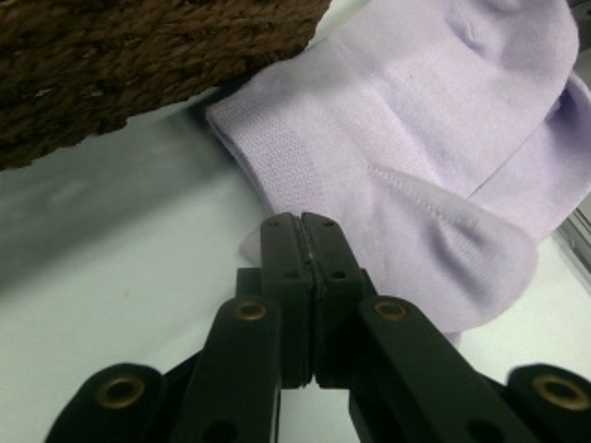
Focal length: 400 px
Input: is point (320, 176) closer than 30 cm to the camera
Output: Yes.
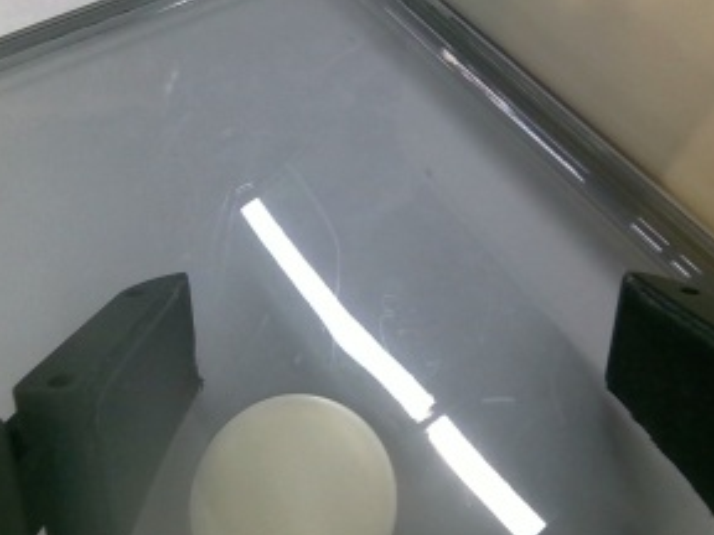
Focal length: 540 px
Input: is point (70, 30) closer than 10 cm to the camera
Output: No.
